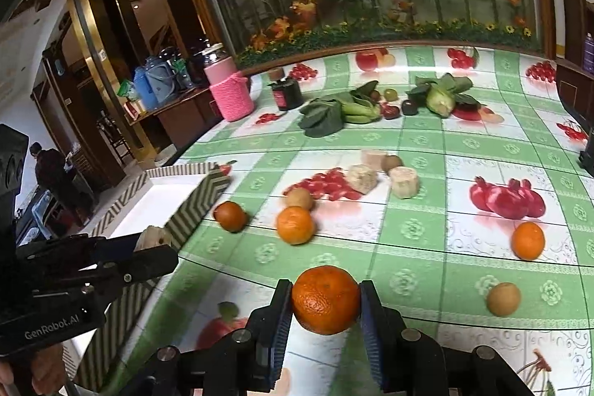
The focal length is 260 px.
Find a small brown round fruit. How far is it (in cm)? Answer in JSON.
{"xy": [228, 214], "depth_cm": 24.6}
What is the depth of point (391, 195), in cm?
24.5
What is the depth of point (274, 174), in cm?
32.2
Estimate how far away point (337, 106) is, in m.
0.348
